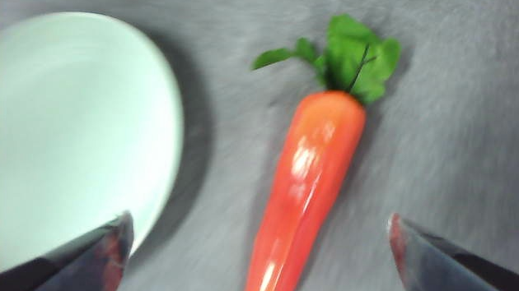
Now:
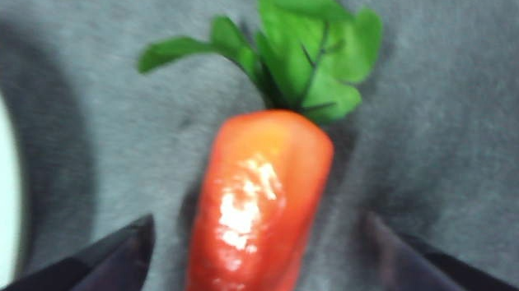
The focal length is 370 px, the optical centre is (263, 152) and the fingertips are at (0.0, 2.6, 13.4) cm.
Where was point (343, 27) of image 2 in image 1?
[377, 47]
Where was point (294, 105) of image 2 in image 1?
[345, 90]
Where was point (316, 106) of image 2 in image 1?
[358, 93]
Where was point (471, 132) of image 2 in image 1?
[456, 120]
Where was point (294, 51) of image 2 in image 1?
[347, 60]
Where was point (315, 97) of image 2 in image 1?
[357, 87]
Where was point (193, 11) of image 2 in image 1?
[284, 33]
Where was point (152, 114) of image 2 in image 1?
[252, 96]
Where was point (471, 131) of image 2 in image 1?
[456, 119]
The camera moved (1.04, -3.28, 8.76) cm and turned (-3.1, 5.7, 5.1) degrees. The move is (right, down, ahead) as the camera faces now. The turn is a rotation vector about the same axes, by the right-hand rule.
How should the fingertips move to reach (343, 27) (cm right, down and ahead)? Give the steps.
Same point in image 1: (377, 47)
Lens distortion: small, but the shift is too small to rely on once the turn is undone
Estimated depth ≈ 11.6 cm
Right of the camera = (x − centre x) × depth ÷ focal length = (343 − 263) × 11.6 ÷ 370 = 2.5 cm
Down from the camera = (y − centre y) × depth ÷ focal length = (27 − 152) × 11.6 ÷ 370 = -3.9 cm
Offset = (right, down, depth) − fingertips = (2.5, -3.9, 11.6) − (0.0, 2.6, 13.4) = (2.5, -6.5, -1.8) cm
Between the fingers? no
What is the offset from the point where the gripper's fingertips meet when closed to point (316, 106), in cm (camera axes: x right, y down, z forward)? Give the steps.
Same point in image 1: (358, 93)
Lens distortion: small
Without the rotation = (358, 93) rotated by (3.1, -5.7, -5.1) degrees = (314, 67)
Parallax in y = 67 − 106 = -39 px
Pixels from centre = 67 − 152 = -85 px
Depth = (focal length × move down − pixels from centre × move ahead) ÷ parallax = (370 × (-3.28) − (-85) × 8.76) ÷ (-39) = (-1213.6 − (-744.6)) ÷ (-39) = -469 ÷ (-39) = 12.0 cm
Right of the camera = (x − centre x) × depth ÷ focal length = (316 − 263) × 12.0 ÷ 370 = 1.7 cm
Down from the camera = (y − centre y) × depth ÷ focal length = (106 − 152) × 12.0 ÷ 370 = -1.5 cm
Offset = (right, down, depth) − fingertips = (1.7, -1.5, 12.0) − (0.0, 2.6, 13.4) = (1.7, -4.1, -1.4) cm
Between the fingers? no
